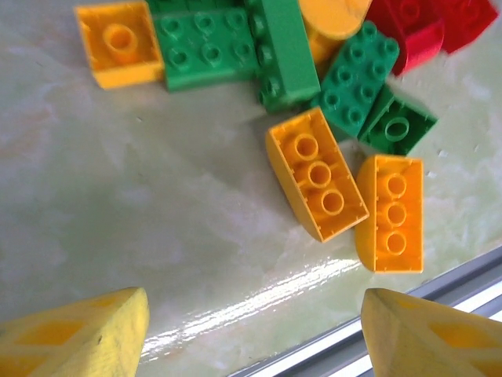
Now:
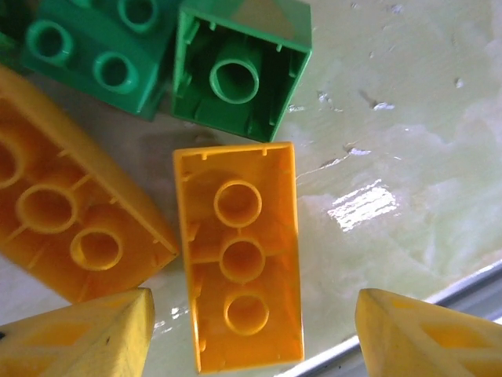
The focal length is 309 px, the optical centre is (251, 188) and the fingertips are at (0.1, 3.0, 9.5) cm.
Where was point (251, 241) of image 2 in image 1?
[400, 206]
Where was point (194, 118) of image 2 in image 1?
[369, 145]
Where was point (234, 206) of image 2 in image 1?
[394, 187]
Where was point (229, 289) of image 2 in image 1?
[388, 229]
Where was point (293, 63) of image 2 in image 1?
[429, 126]
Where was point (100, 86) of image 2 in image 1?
[345, 121]
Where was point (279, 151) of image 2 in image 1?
[415, 163]
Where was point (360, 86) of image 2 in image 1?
[433, 142]
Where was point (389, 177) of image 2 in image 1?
[446, 191]
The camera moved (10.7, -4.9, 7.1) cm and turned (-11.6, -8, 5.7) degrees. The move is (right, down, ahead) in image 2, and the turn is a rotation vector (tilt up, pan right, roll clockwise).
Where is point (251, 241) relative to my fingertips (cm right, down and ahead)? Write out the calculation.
Same point in image 1: (400, 206)
Lens distortion: small
Corrected for the turn = (400, 206) rotated by (11.6, 8, -5.7) degrees = (458, 123)
Disparity in x = 458 − 251 = 207 px
Pixels from centre = 458 − 251 = 207 px
Depth = (focal length × move right − pixels from centre × move ahead) ÷ disparity = (309 × 10.7 − 207 × 7.1) ÷ 207 = (3306.3 − 1469.7) ÷ 207 = 1836.6 ÷ 207 = 8.9 cm
Right of the camera = (x − centre x) × depth ÷ focal length = (251 − 251) × 8.9 ÷ 309 = 0.0 cm
Down from the camera = (y − centre y) × depth ÷ focal length = (241 − 188) × 8.9 ÷ 309 = 1.5 cm
Offset = (right, down, depth) − fingertips = (0.0, 1.5, 8.9) − (0.1, 3.0, 9.5) = (-0.1, -1.5, -0.6) cm
Between the fingers? maybe
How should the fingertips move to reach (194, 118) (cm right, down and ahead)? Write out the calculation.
Same point in image 1: (369, 145)
Lens distortion: small
Corrected for the turn = (369, 145) rotated by (11.6, 8, -5.7) degrees = (421, 57)
Disparity in x = 421 − 194 = 227 px
Pixels from centre = 421 − 251 = 170 px
Depth = (focal length × move right − pixels from centre × move ahead) ÷ disparity = (309 × 10.7 − 170 × 7.1) ÷ 227 = (3306.3 − 1207) ÷ 227 = 2099.3 ÷ 227 = 9.2 cm
Right of the camera = (x − centre x) × depth ÷ focal length = (194 − 251) × 9.2 ÷ 309 = -1.7 cm
Down from the camera = (y − centre y) × depth ÷ focal length = (118 − 188) × 9.2 ÷ 309 = -2.1 cm
Offset = (right, down, depth) − fingertips = (-1.7, -2.1, 9.2) − (0.1, 3.0, 9.5) = (-1.8, -5.1, -0.3) cm
Between the fingers? no
